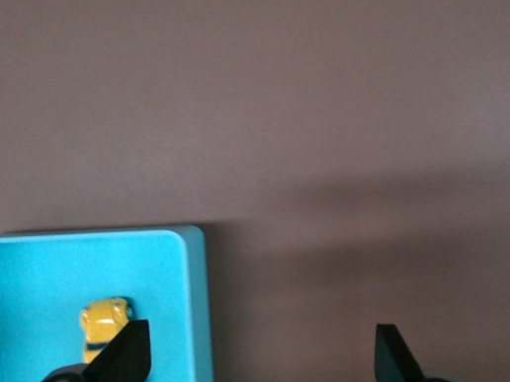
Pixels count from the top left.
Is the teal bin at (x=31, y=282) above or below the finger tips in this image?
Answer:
above
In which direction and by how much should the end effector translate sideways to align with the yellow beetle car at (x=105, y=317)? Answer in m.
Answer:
left 0.170 m
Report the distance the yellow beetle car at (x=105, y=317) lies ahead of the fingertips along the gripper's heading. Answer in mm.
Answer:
205 mm
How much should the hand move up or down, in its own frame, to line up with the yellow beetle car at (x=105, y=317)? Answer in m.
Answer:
down 0.071 m
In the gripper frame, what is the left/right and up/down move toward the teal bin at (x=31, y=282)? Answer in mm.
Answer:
left 259 mm, down 44 mm
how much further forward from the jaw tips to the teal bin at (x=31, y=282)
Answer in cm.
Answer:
22.9 cm
